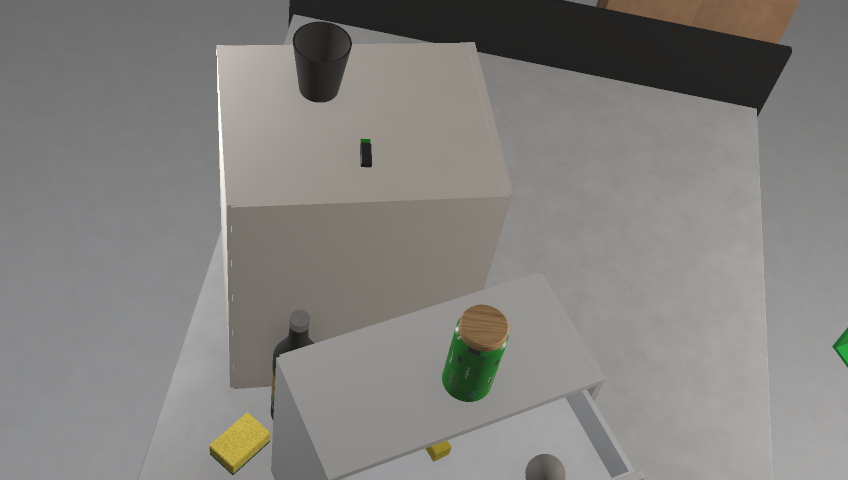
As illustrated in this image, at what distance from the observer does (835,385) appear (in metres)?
3.219

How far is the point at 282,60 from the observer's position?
1704 mm

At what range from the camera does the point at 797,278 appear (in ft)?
11.280

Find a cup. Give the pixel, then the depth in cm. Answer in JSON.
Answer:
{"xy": [321, 47], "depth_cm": 165.7}

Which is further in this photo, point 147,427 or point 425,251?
point 147,427

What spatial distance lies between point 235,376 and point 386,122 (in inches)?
21.42

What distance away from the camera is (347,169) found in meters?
1.592

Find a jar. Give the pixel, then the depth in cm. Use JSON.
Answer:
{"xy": [475, 353], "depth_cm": 144.9}

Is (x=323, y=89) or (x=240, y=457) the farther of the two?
(x=240, y=457)

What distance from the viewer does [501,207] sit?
1.620m

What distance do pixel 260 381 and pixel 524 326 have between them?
20.81 inches

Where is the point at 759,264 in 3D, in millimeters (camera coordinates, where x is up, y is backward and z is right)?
(-50, -2252, 679)

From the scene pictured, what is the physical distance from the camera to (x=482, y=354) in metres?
1.448

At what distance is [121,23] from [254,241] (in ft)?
7.760

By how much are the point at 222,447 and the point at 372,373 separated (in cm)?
40.2

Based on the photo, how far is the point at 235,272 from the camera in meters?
1.651

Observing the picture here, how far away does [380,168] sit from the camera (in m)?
1.601

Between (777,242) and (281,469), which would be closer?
(281,469)

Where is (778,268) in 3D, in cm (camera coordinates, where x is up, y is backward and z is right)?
(-8.8, -345.2, 110.0)
